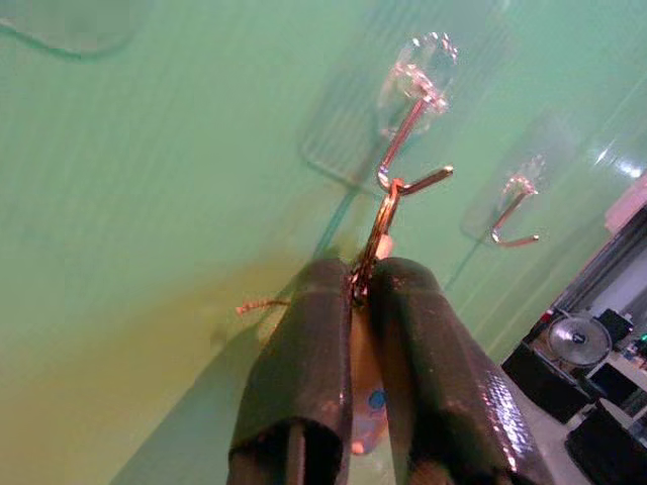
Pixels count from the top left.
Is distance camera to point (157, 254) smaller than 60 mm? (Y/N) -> N
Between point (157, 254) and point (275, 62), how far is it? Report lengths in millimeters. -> The distance is about 43 mm.
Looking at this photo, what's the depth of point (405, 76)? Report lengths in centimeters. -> 9.3 cm, roughly.
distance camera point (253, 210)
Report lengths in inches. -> Somewhere near 3.5 in.
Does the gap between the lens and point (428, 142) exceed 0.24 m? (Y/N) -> N
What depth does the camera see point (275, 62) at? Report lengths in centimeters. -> 7.5 cm or so.
